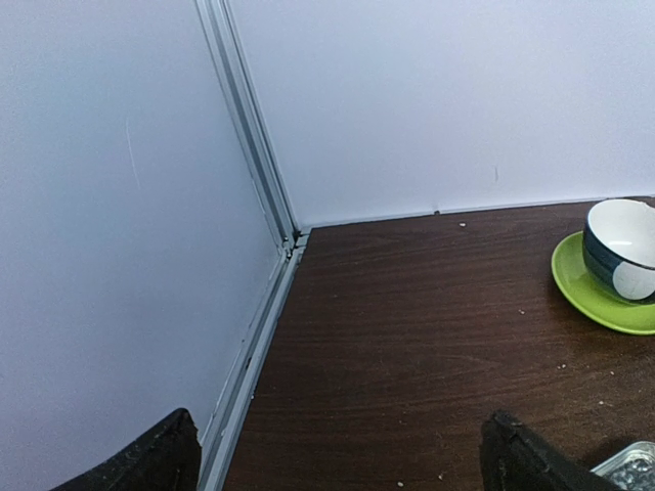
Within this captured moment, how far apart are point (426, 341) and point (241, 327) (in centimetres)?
20.2

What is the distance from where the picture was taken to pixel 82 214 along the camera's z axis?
7.30 inches

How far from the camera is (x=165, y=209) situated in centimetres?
27.4

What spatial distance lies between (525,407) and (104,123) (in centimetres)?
37.1

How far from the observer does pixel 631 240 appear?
0.865 ft

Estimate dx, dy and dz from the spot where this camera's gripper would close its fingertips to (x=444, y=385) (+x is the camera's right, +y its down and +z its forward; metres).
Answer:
(0.081, 0.045, 0.146)

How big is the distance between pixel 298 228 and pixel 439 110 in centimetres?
27.0

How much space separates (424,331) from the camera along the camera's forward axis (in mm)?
288

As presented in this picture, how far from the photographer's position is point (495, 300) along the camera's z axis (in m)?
0.30

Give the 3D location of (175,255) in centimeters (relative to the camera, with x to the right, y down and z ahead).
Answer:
(-14.1, 0.0, 28.1)

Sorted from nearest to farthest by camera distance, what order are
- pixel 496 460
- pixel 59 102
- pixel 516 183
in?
1. pixel 496 460
2. pixel 59 102
3. pixel 516 183

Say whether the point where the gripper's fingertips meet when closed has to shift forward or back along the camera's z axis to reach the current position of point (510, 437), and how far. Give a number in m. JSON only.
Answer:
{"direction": "back", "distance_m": 0.019}

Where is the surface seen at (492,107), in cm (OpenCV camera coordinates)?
(20.1, -18.9, 38.3)

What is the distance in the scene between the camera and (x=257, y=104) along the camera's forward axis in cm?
42.7

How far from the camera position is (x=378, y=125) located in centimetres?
42.4

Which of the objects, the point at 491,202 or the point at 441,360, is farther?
the point at 491,202

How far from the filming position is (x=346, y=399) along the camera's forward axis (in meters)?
0.25

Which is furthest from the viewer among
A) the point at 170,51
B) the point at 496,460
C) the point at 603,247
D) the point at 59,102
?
the point at 170,51

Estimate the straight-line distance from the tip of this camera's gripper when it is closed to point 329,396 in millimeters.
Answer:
173

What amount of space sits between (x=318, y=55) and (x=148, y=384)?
40.0 cm

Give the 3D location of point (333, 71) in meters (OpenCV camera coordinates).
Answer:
(-0.004, -0.232, 0.391)

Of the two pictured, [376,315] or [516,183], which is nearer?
[376,315]

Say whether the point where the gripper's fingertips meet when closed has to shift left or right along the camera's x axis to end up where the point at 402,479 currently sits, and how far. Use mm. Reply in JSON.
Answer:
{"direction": "right", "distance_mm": 42}

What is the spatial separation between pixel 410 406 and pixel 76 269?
249 mm

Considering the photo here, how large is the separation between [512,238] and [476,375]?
0.641ft

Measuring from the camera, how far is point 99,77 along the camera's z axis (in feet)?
0.64

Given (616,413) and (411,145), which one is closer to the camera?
(616,413)
